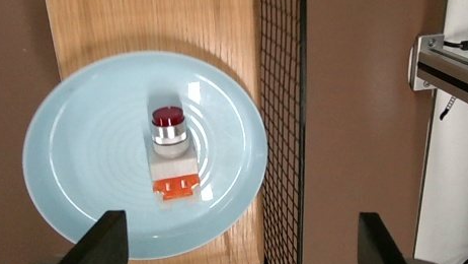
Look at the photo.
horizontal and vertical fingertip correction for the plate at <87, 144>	132mm left, then 3mm up
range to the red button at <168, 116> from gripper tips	161mm
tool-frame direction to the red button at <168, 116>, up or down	up
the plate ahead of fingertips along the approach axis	144mm
